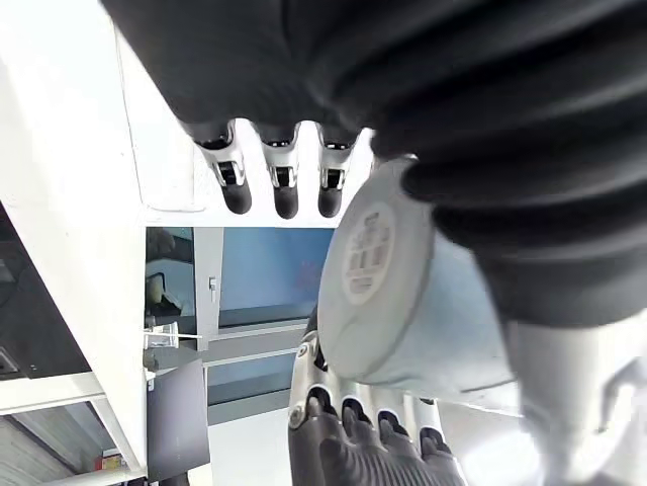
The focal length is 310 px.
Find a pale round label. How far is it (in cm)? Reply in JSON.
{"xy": [369, 247], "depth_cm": 12.6}
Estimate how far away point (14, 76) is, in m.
0.277
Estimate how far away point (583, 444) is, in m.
0.088
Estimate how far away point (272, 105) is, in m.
0.082
